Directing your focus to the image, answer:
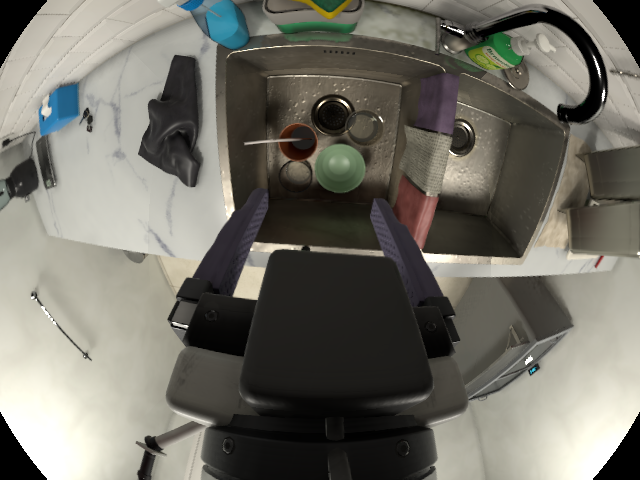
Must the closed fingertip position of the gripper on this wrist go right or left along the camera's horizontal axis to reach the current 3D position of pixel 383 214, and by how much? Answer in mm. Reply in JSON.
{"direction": "right", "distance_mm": 42}

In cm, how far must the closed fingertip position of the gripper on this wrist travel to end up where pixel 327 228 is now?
35.0

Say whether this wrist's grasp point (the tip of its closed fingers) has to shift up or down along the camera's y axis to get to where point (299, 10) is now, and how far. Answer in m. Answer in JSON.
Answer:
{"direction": "up", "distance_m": 0.278}

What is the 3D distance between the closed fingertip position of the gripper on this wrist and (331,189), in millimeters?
407

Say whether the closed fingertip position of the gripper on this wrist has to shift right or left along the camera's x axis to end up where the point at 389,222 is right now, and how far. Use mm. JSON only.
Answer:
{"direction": "right", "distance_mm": 44}

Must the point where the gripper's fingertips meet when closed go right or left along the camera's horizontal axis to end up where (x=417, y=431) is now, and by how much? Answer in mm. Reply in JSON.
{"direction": "right", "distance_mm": 19}

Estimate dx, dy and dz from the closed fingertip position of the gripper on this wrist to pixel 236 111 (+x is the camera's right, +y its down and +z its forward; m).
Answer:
(-0.161, -0.218, 0.183)

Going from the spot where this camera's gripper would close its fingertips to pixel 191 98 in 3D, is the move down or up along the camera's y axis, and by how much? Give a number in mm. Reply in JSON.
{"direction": "up", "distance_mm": 218}

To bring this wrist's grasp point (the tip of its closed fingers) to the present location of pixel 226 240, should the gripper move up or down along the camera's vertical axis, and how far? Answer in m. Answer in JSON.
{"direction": "down", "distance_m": 0.029}

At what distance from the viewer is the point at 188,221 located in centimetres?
44.2

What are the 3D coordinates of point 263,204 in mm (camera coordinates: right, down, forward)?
(-39, -25, 147)

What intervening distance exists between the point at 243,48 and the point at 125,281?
1.85m

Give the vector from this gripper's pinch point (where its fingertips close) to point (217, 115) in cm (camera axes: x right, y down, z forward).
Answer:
(-18.4, -19.4, 15.2)

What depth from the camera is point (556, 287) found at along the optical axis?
1006 mm

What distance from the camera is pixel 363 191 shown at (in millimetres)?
609

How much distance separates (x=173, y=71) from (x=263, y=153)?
1.044ft

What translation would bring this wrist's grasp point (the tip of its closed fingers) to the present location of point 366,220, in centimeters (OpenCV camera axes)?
(12.0, -2.1, 38.9)

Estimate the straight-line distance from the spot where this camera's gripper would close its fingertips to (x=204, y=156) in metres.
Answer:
0.33

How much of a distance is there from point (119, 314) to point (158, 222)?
1485 millimetres

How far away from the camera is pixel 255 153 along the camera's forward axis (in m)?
0.48
